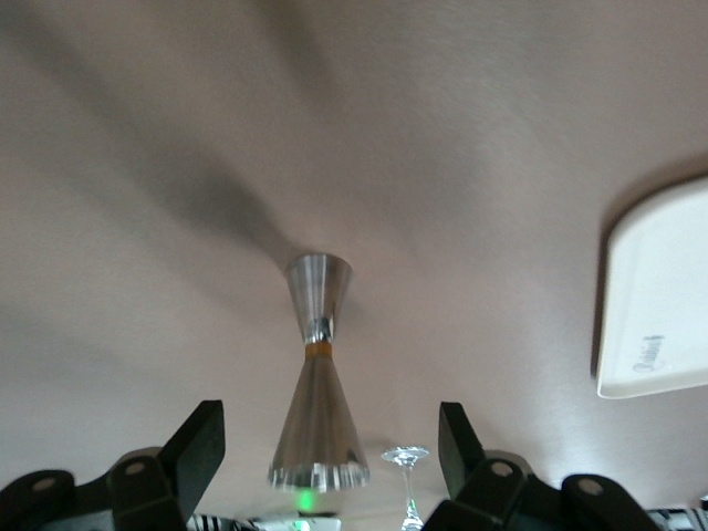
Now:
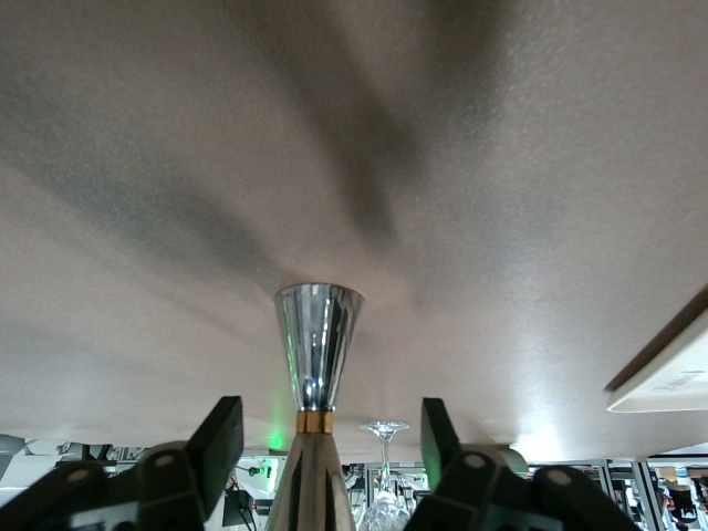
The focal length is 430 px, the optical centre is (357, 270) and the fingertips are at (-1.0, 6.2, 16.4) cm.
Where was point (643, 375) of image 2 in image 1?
[609, 343]
